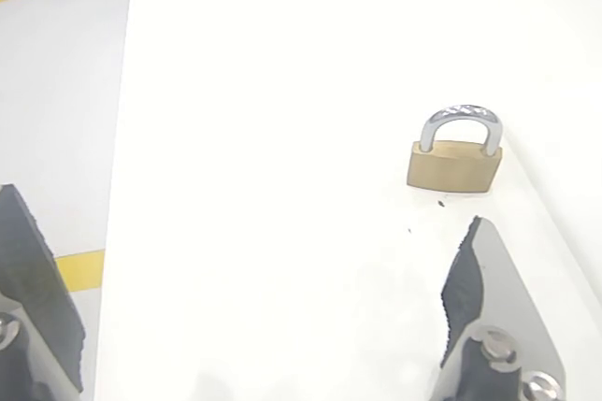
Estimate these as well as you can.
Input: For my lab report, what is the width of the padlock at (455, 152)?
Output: 0.046 meters
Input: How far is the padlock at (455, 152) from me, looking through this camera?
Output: 0.237 meters
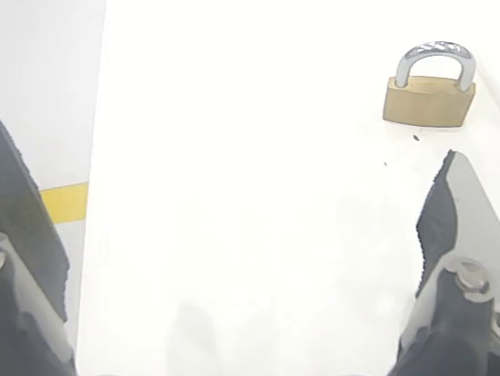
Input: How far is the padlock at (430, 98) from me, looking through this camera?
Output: 0.237 meters
